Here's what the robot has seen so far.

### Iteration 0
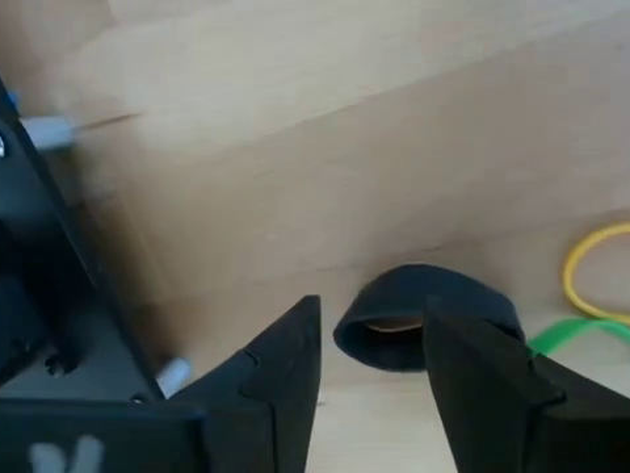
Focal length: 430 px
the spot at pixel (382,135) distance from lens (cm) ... 12.1
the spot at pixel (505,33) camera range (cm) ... 10.2

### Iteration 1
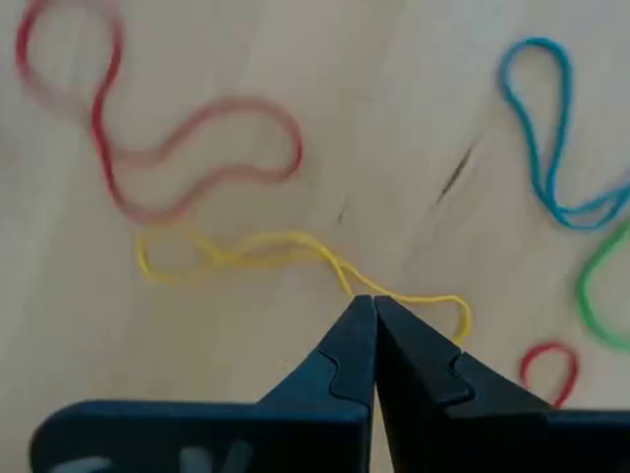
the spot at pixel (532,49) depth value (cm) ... 17.4

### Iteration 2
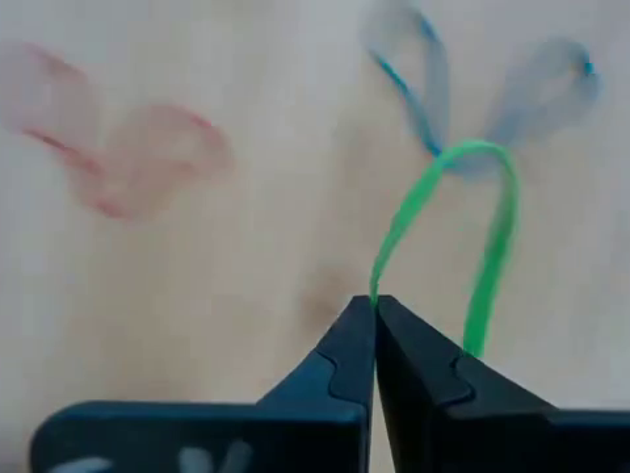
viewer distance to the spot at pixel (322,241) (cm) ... 22.2
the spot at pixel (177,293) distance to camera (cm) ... 23.6
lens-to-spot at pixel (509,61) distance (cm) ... 19.6
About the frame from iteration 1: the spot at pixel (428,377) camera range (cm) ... 6.4
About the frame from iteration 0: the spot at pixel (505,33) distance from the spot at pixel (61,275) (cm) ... 15.8
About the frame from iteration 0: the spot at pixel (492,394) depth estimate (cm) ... 6.8
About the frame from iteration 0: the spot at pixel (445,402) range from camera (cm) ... 8.8
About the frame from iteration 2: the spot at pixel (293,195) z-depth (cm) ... 21.9
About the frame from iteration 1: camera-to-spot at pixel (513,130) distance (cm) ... 17.9
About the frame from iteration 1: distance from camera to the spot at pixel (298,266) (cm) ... 18.2
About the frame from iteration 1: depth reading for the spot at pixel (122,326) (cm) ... 18.2
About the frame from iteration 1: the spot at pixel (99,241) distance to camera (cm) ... 17.6
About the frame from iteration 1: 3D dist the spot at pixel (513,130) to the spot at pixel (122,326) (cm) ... 18.6
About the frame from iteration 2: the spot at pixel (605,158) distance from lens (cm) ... 19.9
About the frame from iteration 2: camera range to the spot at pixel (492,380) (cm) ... 6.4
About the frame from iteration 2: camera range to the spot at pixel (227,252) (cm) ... 22.8
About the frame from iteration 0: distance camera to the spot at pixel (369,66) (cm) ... 11.5
